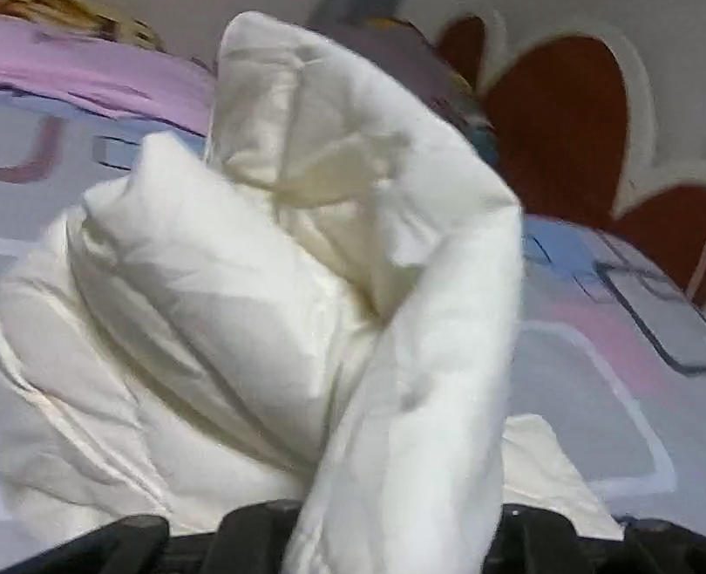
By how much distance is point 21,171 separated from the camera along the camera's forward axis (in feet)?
1.749

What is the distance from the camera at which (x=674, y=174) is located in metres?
1.332

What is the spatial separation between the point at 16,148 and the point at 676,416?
775 millimetres

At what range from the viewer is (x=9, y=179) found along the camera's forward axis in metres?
0.514

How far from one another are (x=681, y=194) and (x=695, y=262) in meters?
0.166

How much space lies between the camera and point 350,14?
1.962 m

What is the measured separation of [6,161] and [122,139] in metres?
0.156

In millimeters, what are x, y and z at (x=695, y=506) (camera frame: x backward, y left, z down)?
(-555, -340, 216)

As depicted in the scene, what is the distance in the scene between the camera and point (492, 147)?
1700mm

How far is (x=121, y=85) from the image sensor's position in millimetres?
797

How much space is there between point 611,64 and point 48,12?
54.93 inches

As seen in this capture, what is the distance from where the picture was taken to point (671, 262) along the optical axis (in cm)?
129.3

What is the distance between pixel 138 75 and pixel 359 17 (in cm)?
130.4

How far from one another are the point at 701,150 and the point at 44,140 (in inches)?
52.95

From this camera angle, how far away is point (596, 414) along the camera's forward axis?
0.616m

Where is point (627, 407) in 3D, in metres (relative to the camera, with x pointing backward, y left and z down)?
(-0.656, -0.299, 0.130)

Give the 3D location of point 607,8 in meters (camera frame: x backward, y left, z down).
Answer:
(-1.616, -0.701, -0.800)

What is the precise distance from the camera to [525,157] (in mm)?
1716
